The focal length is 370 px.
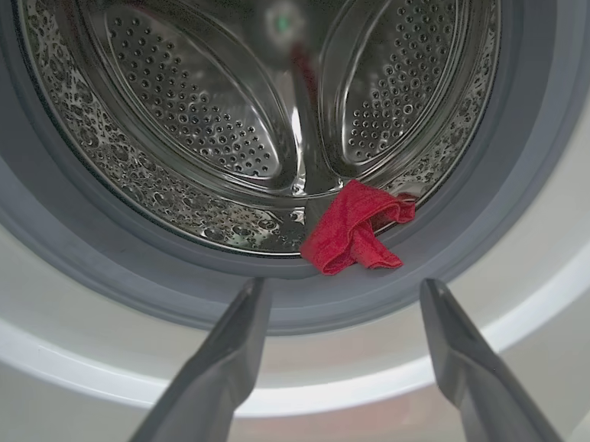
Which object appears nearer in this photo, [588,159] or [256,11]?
[588,159]

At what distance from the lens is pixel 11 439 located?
12.28 inches

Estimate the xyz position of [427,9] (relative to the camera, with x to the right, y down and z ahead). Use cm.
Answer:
(16.5, -26.4, 46.6)

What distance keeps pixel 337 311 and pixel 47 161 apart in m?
0.203

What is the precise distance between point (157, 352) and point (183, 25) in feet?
1.310

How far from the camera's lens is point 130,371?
0.283 meters

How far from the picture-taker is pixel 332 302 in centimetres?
25.4

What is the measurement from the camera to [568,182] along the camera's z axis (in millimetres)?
197

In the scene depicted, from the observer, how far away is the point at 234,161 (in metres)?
0.589

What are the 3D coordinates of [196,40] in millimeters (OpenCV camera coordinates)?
(-121, -223, 505)

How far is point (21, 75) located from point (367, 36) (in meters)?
0.385

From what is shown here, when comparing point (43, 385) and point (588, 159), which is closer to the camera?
point (588, 159)

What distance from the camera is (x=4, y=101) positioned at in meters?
0.224

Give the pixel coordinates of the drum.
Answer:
[206,111]

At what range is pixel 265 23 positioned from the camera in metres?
0.479

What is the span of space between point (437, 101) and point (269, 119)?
0.236 m

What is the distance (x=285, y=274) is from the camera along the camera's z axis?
0.259m

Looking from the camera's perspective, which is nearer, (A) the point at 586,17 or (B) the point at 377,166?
(A) the point at 586,17
